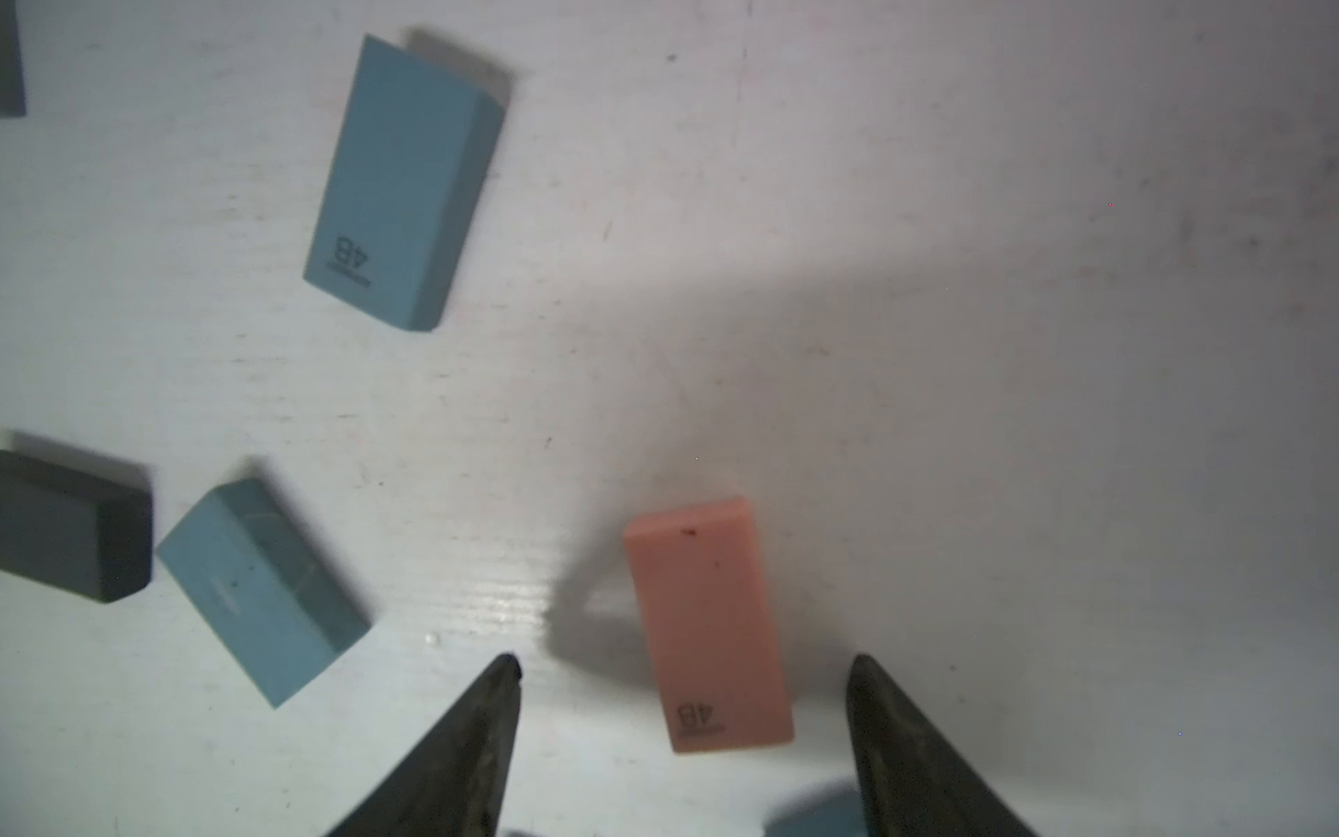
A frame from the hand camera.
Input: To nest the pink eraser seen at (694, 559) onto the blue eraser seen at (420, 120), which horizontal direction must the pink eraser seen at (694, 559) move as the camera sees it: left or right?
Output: left
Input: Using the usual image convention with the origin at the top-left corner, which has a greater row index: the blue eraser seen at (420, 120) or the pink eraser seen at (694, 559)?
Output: the pink eraser
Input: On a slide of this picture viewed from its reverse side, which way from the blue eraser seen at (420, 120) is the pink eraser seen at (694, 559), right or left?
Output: left
